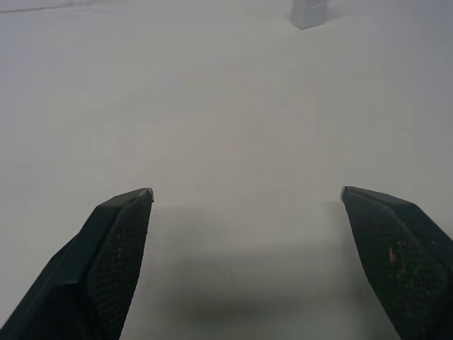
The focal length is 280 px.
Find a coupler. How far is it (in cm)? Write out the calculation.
Pixel: (310, 13)
Edges: (290, 14), (326, 14)
Apparent size = 326 − 290 = 36 px
Real size ≈ 2.6 cm
Distance from the camera = focal length × real size / apparent size = 280 × 2.6 / 36 = 20.2 cm
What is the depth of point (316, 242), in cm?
10.1
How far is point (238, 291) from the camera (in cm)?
9.6
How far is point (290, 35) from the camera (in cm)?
20.1
